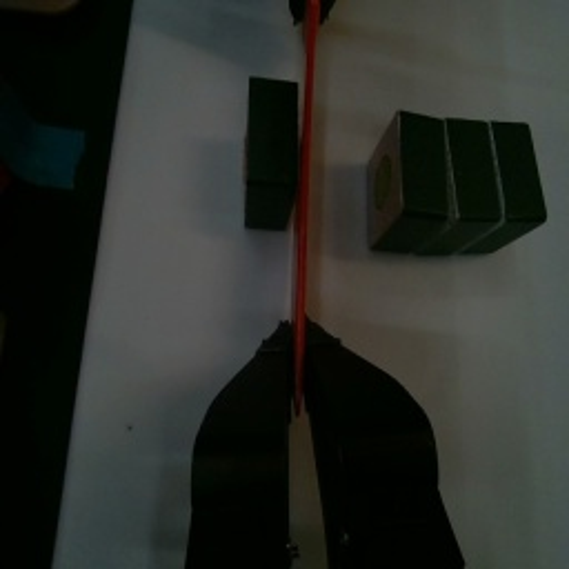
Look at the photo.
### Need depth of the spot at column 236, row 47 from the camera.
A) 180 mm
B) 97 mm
A)

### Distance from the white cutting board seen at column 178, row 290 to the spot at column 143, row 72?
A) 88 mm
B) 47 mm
A)

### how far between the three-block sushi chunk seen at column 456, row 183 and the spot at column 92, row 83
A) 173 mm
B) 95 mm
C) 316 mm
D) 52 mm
A)

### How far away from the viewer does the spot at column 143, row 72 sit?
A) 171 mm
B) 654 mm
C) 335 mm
A)

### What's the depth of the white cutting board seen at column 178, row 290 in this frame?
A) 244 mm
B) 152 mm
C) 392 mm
B)

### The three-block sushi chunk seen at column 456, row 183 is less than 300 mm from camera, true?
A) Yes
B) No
A)

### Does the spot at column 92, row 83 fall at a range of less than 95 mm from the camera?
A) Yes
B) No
B)

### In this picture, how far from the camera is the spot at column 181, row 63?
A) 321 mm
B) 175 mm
B)

